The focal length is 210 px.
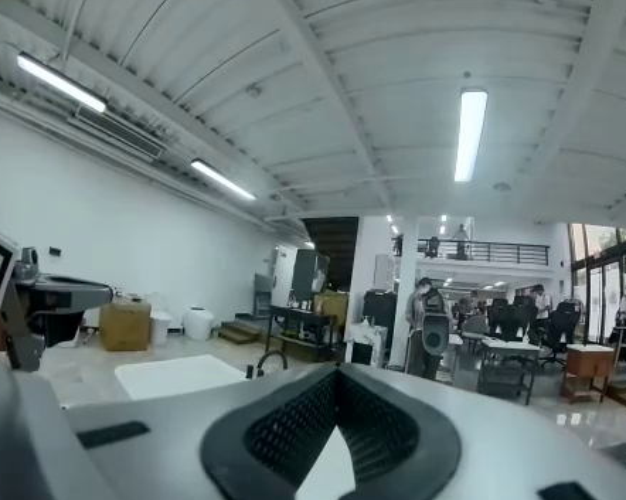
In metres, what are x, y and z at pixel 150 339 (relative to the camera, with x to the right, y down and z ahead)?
(-2.454, 1.283, 2.710)

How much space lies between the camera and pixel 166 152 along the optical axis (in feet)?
9.697

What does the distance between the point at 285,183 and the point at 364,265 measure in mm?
2011

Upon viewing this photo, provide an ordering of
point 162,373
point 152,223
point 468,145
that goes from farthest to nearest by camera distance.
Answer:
point 152,223, point 468,145, point 162,373

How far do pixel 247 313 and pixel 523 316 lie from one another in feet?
18.037

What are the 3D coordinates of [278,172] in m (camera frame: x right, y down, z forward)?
(-0.539, -1.184, 3.195)

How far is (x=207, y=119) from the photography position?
2186 mm

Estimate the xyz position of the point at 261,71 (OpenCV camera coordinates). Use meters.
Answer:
(-0.470, -1.496, 1.521)

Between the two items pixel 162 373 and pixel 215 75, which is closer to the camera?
pixel 162 373

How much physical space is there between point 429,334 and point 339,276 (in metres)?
2.970

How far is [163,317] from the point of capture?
9.546 feet

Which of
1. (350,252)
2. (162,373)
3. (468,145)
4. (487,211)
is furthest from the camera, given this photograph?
(350,252)

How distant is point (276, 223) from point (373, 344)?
11.162 feet

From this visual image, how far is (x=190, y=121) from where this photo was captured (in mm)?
2103

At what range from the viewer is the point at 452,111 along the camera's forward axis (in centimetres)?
146.8

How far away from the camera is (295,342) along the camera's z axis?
3.218 metres

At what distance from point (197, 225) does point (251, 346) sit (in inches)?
97.45

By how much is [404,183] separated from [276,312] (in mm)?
2764

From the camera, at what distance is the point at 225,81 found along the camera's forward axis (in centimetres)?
164.6

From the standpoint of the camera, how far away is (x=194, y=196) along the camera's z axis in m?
3.535

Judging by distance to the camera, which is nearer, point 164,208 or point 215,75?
point 215,75

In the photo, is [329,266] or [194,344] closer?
[194,344]

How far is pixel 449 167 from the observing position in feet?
7.280
